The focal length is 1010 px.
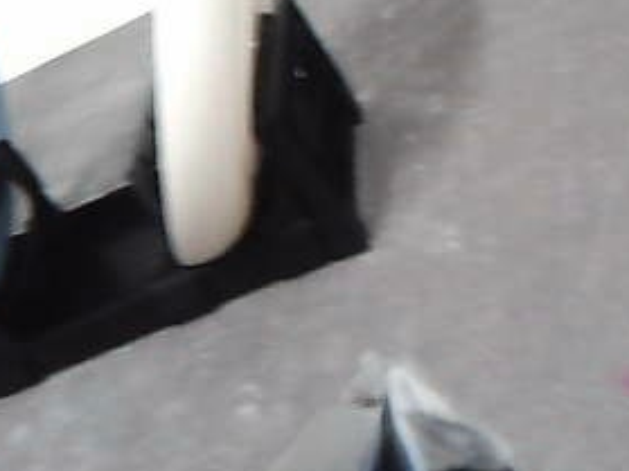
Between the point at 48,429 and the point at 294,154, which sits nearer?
the point at 294,154

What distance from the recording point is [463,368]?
36.6 cm

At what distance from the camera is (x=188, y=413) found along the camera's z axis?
427 mm

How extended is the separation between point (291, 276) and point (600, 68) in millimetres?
169

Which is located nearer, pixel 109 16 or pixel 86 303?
pixel 86 303

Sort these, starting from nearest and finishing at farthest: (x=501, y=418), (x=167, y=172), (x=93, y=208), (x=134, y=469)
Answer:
(x=501, y=418), (x=167, y=172), (x=134, y=469), (x=93, y=208)

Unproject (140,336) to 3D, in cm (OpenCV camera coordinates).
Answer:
(-8.1, 4.7, 48.4)

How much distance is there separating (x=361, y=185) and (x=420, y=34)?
0.125 meters

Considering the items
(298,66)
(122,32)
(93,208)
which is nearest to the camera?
(298,66)

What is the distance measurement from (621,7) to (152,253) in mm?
263

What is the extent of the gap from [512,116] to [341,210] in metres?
0.095

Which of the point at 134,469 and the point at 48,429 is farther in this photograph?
the point at 48,429

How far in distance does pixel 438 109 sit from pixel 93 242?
0.204m

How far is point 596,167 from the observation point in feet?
1.333

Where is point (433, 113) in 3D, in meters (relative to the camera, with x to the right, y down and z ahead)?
(0.059, -0.060, 0.498)

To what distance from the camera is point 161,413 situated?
0.436 meters

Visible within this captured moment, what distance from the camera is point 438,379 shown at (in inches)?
14.52

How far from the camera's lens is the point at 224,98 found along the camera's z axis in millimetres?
383

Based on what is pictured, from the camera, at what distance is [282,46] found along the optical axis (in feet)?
1.478

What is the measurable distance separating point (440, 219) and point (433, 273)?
0.032 meters

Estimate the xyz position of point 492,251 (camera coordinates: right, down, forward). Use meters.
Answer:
(0.071, 0.006, 0.403)

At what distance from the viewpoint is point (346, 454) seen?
103 mm

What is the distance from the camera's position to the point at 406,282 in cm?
41.6
